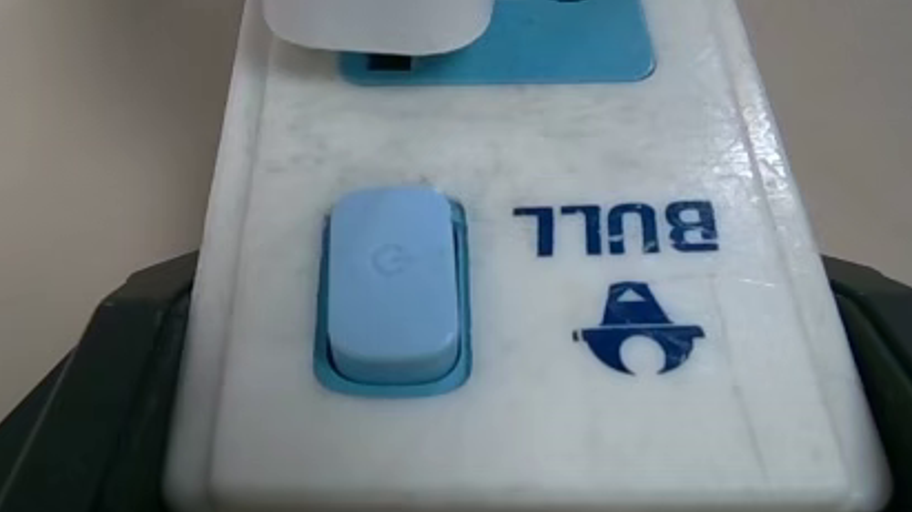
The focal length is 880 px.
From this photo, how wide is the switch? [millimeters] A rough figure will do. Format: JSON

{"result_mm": 11}

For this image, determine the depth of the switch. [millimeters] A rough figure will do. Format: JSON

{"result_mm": 73}

